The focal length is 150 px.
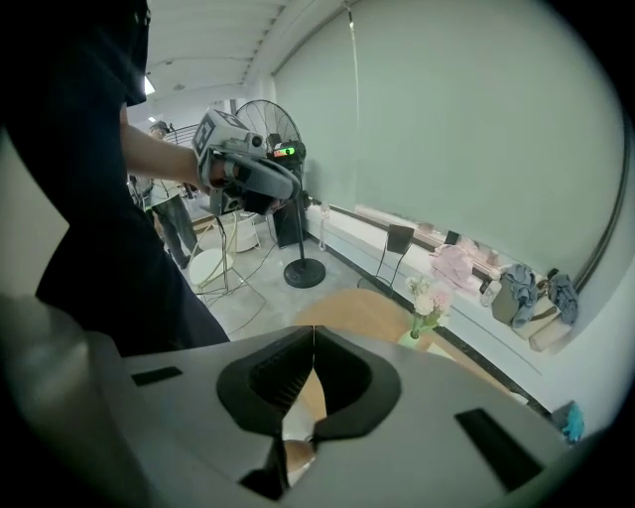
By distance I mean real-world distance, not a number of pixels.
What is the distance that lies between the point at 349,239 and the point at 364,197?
1.274 feet

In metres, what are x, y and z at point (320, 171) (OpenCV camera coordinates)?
(0.034, -0.922, 1.540)

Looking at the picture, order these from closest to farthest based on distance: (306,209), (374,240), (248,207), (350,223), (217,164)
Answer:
(217,164), (248,207), (374,240), (350,223), (306,209)

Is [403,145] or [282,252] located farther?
[282,252]

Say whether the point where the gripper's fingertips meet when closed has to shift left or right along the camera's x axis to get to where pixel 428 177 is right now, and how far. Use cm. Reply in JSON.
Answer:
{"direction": "right", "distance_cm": 67.7}

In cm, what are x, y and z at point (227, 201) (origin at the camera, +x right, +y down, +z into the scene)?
(-13.4, -7.7, 19.6)

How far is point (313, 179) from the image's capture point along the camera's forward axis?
67.93 inches

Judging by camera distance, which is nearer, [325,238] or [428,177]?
[428,177]

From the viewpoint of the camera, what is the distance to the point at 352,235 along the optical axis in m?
1.263

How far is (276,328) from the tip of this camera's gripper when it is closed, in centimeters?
103.5

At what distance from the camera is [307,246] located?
186.7 centimetres

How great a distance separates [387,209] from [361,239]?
312mm

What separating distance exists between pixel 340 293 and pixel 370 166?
98.4cm

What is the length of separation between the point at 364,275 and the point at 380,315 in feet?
2.641

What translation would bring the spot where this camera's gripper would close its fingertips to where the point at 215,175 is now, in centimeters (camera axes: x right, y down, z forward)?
(-13.5, -16.3, 6.4)

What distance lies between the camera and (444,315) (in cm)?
24.7

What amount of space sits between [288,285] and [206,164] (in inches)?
49.35

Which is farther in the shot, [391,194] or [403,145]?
[391,194]

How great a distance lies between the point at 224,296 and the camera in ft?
4.025

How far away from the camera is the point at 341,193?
56.09 inches

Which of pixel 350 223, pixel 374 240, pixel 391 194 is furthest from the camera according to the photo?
pixel 350 223

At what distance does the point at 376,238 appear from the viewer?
3.861ft

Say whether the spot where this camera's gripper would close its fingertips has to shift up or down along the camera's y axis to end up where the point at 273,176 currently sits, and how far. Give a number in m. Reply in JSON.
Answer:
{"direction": "up", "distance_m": 0.142}

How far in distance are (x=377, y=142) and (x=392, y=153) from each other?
0.150 m

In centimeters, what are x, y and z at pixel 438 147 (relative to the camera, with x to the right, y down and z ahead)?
(68.0, -60.3, 60.0)

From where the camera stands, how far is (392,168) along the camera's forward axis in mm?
896

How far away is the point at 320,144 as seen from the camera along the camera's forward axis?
1358mm
